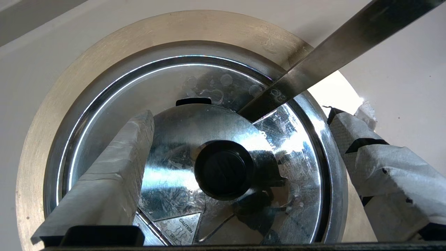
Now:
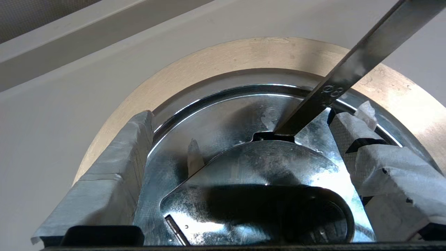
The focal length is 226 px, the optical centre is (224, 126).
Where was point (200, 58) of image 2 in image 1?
[122, 37]
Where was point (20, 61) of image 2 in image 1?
out of view
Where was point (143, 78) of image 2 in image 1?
[73, 60]
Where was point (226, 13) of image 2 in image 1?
out of view
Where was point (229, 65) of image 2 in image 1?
[148, 40]
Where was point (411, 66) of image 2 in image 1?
[309, 29]
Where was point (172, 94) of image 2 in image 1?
[100, 72]
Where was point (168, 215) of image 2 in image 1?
hidden
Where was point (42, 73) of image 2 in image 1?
out of view
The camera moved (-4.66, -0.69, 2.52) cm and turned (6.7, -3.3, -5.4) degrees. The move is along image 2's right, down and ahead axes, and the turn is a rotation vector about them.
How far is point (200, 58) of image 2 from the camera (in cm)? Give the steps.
Match in image 1: (122, 37)
Lens distortion: small
Without the rotation = (122, 37) rotated by (-6.7, 3.3, 5.4) degrees = (148, 60)
Parallax in x = 148 - 200 = -52 px
Pixels from centre = 148 - 224 = -76 px
Depth = (focal length × move right - pixels from centre × move ahead) / parallax = (226 × (-4.66) - (-76) × 2.52) / (-52) = (-1053.16 - (-191.52)) / (-52) = -861.64 / (-52) = 16.6 cm
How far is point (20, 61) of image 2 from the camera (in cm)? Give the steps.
Match in image 1: out of view, so can't triangulate
Estimated depth ≈ 15.4 cm
